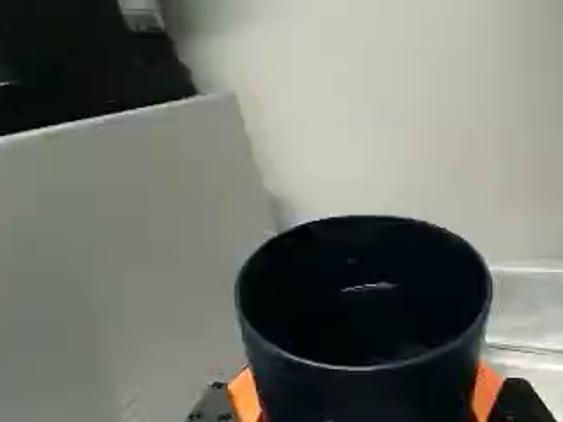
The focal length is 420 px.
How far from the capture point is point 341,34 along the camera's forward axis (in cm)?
49.0

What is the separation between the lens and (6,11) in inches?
15.04

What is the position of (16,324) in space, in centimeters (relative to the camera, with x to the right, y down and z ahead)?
(-18.6, 8.3, 32.9)

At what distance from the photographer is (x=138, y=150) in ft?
1.366

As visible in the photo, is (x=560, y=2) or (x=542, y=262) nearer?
(x=560, y=2)

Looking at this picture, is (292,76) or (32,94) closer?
(32,94)

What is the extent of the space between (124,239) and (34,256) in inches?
2.76

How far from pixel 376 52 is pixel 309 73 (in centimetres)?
8.8

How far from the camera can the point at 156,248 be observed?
0.420 m

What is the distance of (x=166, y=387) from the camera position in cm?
41.6

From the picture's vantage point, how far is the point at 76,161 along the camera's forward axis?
37.5 cm

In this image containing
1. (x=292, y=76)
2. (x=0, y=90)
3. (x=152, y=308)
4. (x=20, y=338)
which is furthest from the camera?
(x=292, y=76)

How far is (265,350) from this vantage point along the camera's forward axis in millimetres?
97

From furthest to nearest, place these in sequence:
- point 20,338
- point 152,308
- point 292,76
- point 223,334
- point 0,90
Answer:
point 292,76, point 223,334, point 152,308, point 0,90, point 20,338

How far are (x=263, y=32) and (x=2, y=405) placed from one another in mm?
450

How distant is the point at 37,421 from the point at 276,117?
1.345ft

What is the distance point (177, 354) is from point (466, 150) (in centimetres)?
36.7

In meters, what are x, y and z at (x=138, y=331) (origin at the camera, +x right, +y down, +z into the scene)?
(-0.128, 0.110, 0.399)

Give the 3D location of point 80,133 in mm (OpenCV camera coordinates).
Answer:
(-154, -57, 380)

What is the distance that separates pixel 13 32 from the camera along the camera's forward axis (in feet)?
1.260

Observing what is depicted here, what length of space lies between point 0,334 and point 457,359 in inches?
13.06

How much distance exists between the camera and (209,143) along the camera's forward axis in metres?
0.477
